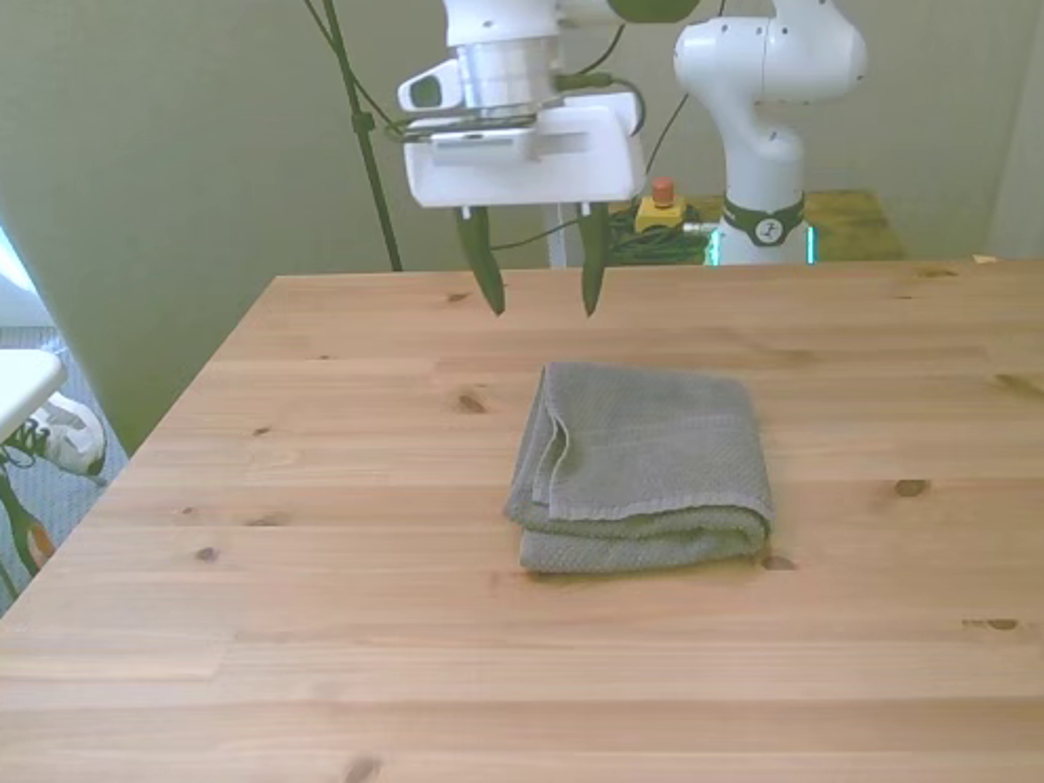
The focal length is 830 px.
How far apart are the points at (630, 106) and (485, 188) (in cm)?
13.9
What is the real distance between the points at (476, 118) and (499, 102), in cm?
5.1
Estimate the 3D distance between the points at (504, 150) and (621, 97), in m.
0.11
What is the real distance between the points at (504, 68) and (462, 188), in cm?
11.6
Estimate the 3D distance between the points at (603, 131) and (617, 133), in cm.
1.2
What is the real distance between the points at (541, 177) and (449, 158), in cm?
8.3
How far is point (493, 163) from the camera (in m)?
0.67
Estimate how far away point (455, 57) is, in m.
0.62
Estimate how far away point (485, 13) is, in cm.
60.1
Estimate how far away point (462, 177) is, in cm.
68.1
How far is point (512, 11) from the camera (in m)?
0.60
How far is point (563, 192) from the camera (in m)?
0.66
